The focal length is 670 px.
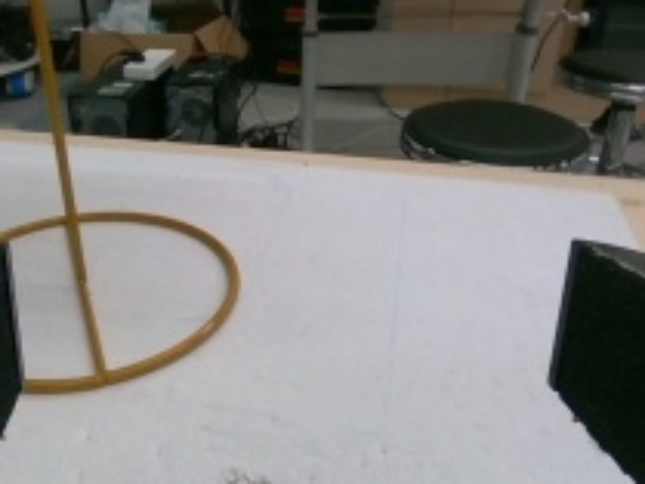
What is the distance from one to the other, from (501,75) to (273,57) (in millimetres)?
1227

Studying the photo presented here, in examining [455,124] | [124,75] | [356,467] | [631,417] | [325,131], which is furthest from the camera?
[325,131]

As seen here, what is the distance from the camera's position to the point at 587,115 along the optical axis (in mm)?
2628

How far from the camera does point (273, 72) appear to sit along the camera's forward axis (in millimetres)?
2994

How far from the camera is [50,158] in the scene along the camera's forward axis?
1.555 feet

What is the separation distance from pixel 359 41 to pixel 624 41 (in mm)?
1190

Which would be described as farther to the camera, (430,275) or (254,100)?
(254,100)

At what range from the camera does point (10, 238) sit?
1.193 feet

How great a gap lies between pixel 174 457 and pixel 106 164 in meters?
0.286

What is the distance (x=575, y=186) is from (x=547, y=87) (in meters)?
2.235

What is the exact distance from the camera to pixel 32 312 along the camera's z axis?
30.2 centimetres

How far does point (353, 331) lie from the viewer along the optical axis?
0.306m

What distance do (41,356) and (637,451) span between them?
24.5cm

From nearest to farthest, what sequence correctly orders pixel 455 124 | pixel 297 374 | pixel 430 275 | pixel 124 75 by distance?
1. pixel 297 374
2. pixel 430 275
3. pixel 455 124
4. pixel 124 75

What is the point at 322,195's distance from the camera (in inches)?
17.01

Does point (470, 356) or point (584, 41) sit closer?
point (470, 356)

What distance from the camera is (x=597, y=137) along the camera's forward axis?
1.588 m

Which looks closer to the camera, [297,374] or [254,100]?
[297,374]

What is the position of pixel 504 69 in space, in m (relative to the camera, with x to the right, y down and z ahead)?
(0.506, -0.491, 2.015)

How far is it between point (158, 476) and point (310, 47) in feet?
5.748

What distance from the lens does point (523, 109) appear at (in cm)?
133.2

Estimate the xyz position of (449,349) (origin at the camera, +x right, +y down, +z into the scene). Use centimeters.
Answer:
(5.3, 4.7, 30.0)

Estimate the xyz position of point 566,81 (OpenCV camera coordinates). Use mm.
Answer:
(535, -359, 1604)
